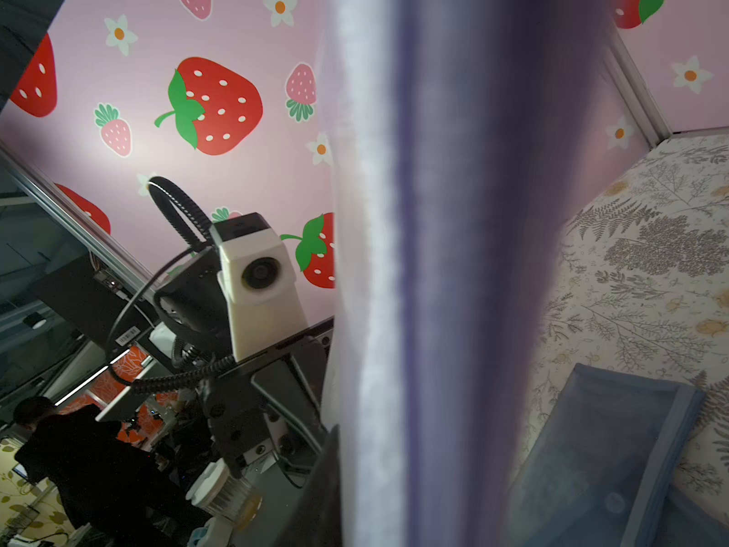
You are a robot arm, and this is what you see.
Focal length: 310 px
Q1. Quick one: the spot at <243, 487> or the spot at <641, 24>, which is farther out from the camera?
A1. The spot at <243, 487>

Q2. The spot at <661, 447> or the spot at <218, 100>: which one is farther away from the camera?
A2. The spot at <218, 100>

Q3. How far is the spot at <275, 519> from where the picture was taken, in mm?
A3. Around 628 mm

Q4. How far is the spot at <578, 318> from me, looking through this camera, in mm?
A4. Around 424 mm

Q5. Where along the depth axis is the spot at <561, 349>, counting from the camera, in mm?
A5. Around 412 mm

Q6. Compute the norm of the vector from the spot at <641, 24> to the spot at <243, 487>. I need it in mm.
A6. Around 1166 mm

